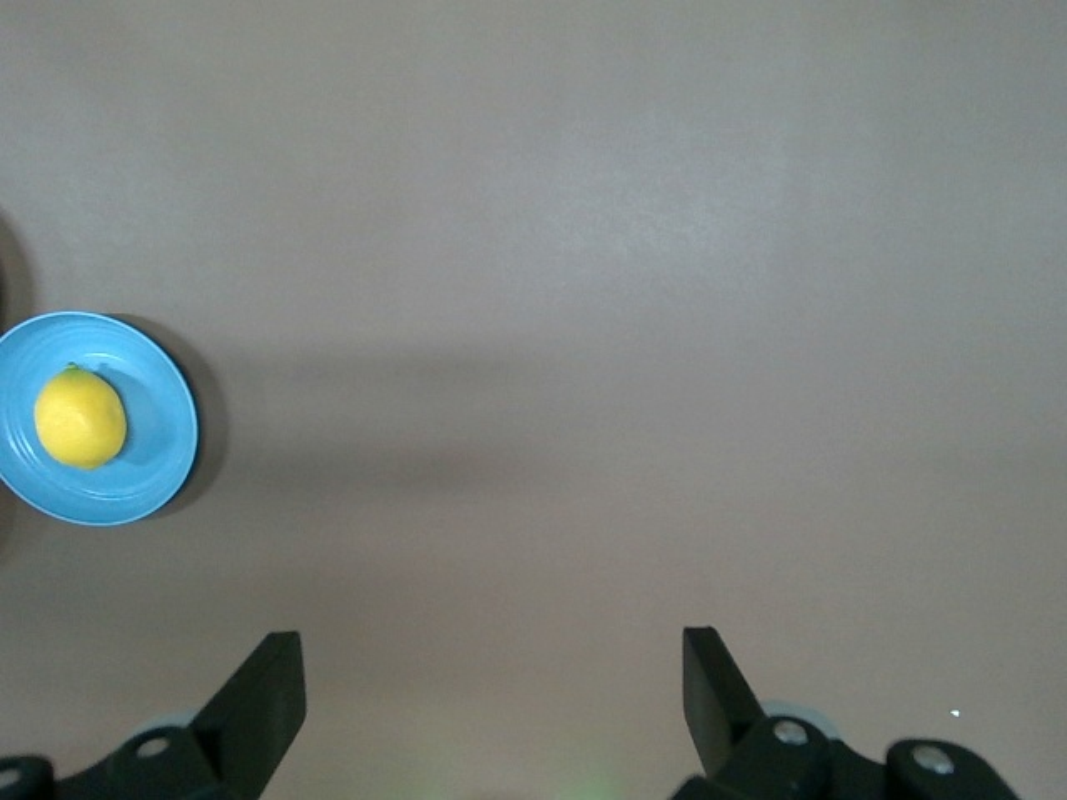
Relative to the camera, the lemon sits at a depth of 533mm.
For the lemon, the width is 79mm.
